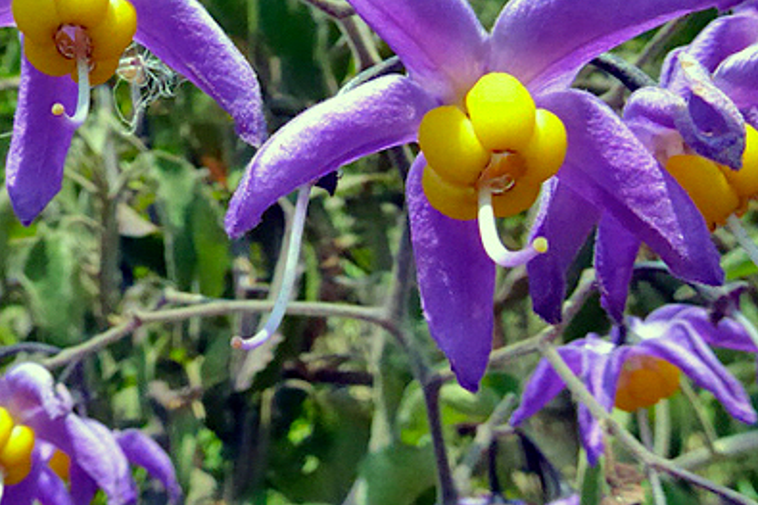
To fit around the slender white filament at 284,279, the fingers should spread 0.001 metres.
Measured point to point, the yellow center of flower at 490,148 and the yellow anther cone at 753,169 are 0.019 metres apart.
